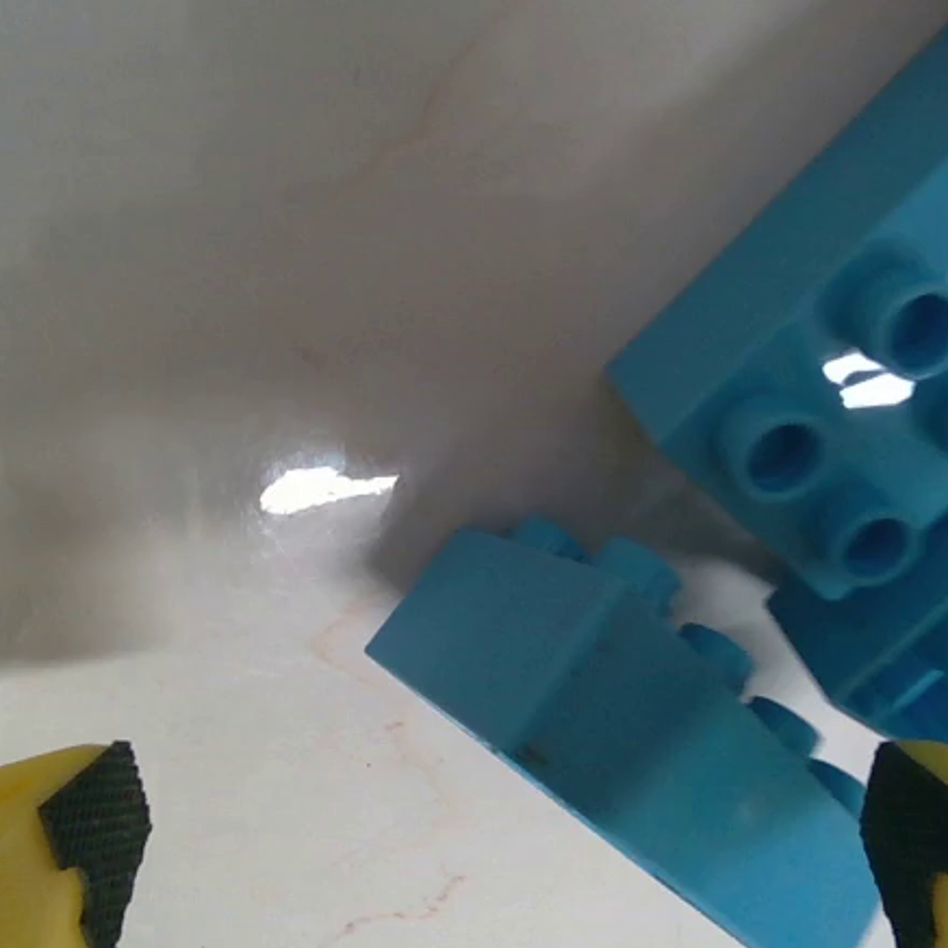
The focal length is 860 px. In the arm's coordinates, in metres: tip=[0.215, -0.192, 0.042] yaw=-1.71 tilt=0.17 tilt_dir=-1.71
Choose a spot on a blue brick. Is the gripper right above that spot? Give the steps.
Blue brick: pixel (641, 749)
Going straight down, the gripper lands at: (469, 656)
Error right in the image: about 0.013 m
Error up in the image: about 0.011 m, after correcting for the viewing angle (in raw pixels, the point is below the landing spot)
Image right, in the arm's axes = (cos(yaw), sin(yaw)) = (cos(-1.71), sin(-1.71)) = (-0.139, -0.990)
Image up, in the arm's axes = (-sin(yaw), cos(yaw)) = (0.990, -0.139)
Move = error right * image right + error up * image up = 0.013 * (-0.139, -0.990) + 0.011 * (0.990, -0.139) = (0.009, -0.014) m
Target = tip + move = (0.215, -0.192) + (0.009, -0.014) = (0.224, -0.206) m
Distance to move = sqrt(0.009^2 + (-0.014)^2) = 0.017 m
Lined up (within 0.02 m)? 0.017 < 0.02, so yes
